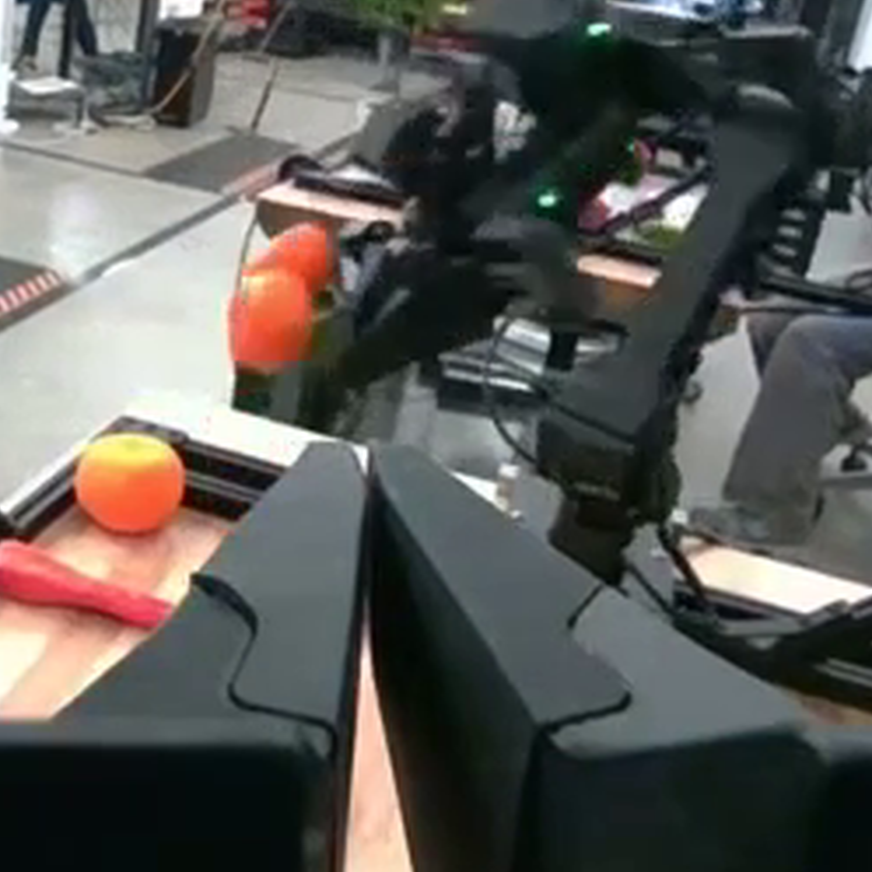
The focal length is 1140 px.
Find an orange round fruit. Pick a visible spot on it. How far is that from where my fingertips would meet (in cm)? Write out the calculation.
Where the fingertips would meet: pixel (382, 498), depth ≈ 11.0 cm
Orange round fruit: pixel (124, 467), depth ≈ 80.4 cm
Ahead = object depth − fingertip depth = 80.4 − 11.0 = 69.4 cm
Right of the fingertips ≈ -11.8 cm
Down from the fingertips ≈ 9.9 cm
Straight-line distance = √(ahead² + right² + down²) = √(69.4² + (-11.8)² + 9.9²) = 71.1 cm
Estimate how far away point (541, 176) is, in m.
0.591
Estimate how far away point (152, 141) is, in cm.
587.9
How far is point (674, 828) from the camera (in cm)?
4.5
